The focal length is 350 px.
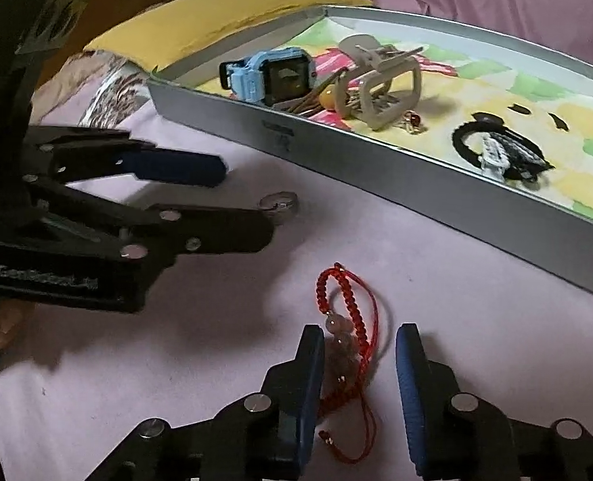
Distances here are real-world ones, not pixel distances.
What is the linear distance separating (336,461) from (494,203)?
0.113 meters

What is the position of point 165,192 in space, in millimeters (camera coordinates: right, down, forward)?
(-83, -30, 210)

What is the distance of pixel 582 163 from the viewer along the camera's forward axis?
0.163 metres

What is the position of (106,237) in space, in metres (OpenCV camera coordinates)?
(-0.060, -0.001, 0.099)

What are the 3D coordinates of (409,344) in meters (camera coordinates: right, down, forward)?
(0.032, 0.031, 0.096)

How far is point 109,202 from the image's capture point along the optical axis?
0.115m

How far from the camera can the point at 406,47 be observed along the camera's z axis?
314mm

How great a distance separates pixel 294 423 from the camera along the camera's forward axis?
0.227 ft

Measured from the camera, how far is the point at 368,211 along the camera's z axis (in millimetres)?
169

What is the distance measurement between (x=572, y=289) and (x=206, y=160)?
19.7 cm

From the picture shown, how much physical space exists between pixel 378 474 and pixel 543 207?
0.112 meters

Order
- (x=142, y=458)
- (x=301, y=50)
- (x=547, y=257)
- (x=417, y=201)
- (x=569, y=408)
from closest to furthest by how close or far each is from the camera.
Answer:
(x=142, y=458)
(x=569, y=408)
(x=547, y=257)
(x=417, y=201)
(x=301, y=50)

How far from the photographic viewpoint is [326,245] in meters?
0.161

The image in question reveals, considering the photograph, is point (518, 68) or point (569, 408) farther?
point (518, 68)

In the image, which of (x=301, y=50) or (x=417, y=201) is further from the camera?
(x=301, y=50)

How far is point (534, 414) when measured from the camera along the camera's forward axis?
0.307 feet

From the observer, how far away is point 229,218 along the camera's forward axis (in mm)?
136

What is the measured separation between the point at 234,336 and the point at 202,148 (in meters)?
0.147

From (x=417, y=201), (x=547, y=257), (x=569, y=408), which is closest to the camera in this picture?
(x=569, y=408)

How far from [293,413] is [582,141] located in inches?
9.87

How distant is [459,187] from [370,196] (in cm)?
5.3

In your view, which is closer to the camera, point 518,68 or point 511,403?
point 511,403

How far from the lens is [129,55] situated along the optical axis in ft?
1.755
